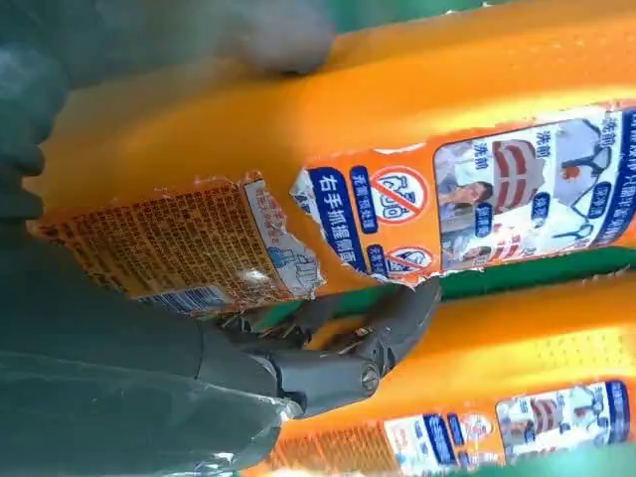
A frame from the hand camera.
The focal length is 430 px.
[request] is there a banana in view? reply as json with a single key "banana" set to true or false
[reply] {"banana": false}
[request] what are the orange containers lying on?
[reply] a green surface
[request] What distance separates the point at <177, 166> from the gripped bottle at <470, 109>? In meters, please.
[reply] About 0.070m apart.
[request] Now determine: the point at <568, 354> or the gripped bottle at <470, 109>, which is farther from the camera?
[reply] The point at <568, 354>, by depth.
[request] Report the depth value at the point at <574, 84>. In meters, please.
[reply] 0.092m from the camera.
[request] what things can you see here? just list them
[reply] two orange labelled containers, dark robot fingers, green surface
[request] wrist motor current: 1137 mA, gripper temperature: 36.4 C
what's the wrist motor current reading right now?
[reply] the wrist motor current is 1137 mA.
[request] Please report the distance between the lens and the point at <116, 148>. In meters, please.
[reply] That's 0.107m.
